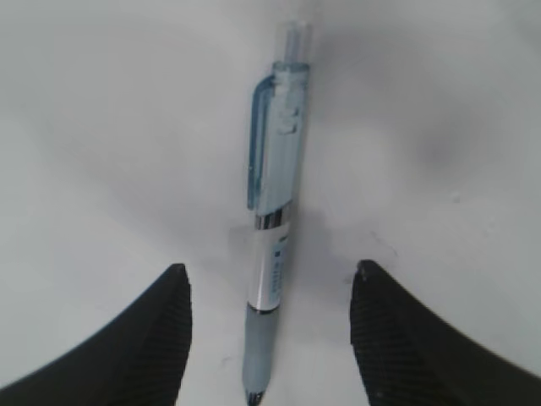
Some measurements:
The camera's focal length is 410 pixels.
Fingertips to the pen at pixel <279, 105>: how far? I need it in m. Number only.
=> 0.050
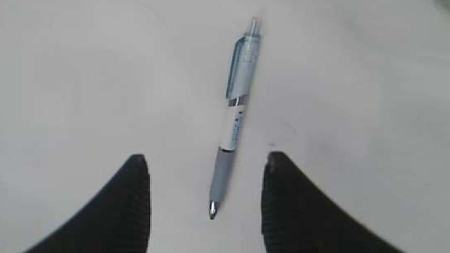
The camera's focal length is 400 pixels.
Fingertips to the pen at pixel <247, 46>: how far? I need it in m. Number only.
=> 0.169
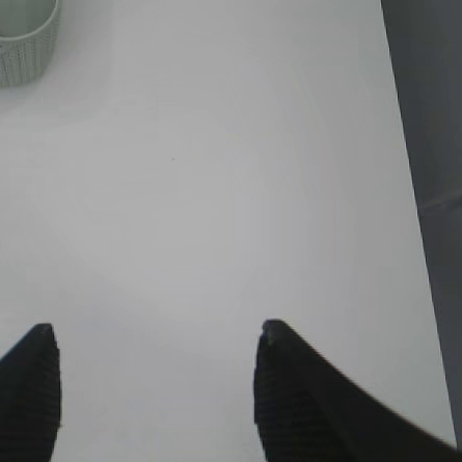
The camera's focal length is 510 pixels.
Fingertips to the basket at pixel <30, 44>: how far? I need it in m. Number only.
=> 0.293
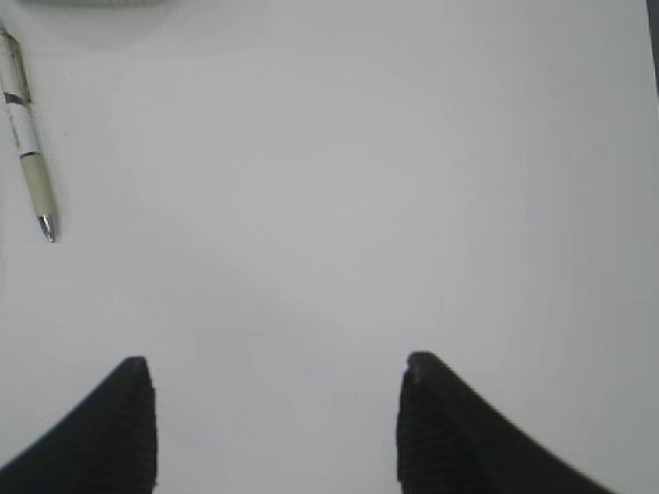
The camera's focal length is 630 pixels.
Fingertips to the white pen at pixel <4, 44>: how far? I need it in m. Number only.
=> 0.356
